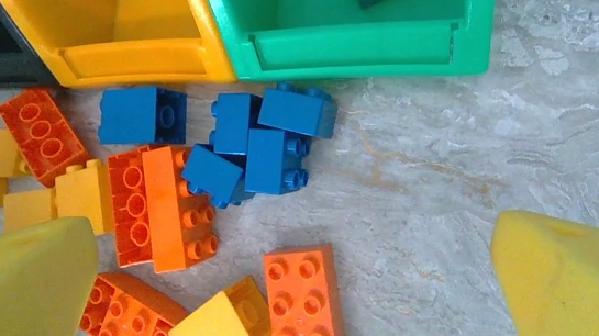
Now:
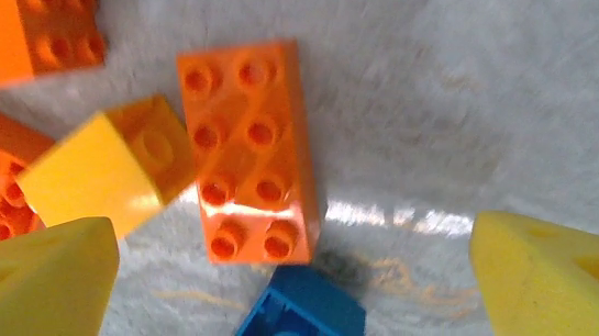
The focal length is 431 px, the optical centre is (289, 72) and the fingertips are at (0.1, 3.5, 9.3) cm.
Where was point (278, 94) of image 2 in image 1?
[322, 279]
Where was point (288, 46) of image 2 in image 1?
[326, 248]
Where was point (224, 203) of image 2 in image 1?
out of view
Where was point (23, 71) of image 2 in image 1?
[180, 265]
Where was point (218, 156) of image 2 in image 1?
[286, 320]
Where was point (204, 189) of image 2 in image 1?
out of view
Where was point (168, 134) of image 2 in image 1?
[255, 303]
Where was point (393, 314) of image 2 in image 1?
out of view
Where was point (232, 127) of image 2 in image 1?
[295, 301]
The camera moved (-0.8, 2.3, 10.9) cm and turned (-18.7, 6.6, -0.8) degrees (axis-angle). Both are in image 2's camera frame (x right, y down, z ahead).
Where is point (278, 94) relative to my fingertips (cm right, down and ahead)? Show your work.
Same point in image 1: (322, 279)
Lens distortion: small, but the parallax is too slight for a reliable depth
Estimated depth ≈ 11.6 cm
Right of the camera = (x - centre x) × depth / focal length = (278 - 289) × 11.6 / 431 = -0.3 cm
Down from the camera = (y - centre y) × depth / focal length = (94 - 72) × 11.6 / 431 = 0.6 cm
Offset = (right, down, depth) - fingertips = (-0.3, 0.6, 11.6) - (0.1, 3.5, 9.3) = (-0.4, -2.9, 2.3) cm
Between the fingers? no
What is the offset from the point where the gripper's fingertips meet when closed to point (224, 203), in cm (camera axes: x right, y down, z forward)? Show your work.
Same point in image 1: out of view, so can't triangulate
Estimated depth ≈ 11.9 cm
Right of the camera = (x - centre x) × depth / focal length = (224 - 289) × 11.9 / 431 = -1.8 cm
Down from the camera = (y - centre y) × depth / focal length = (203 - 72) × 11.9 / 431 = 3.6 cm
Offset = (right, down, depth) - fingertips = (-1.8, 3.6, 11.9) - (0.1, 3.5, 9.3) = (-1.9, 0.1, 2.6) cm
Between the fingers? no
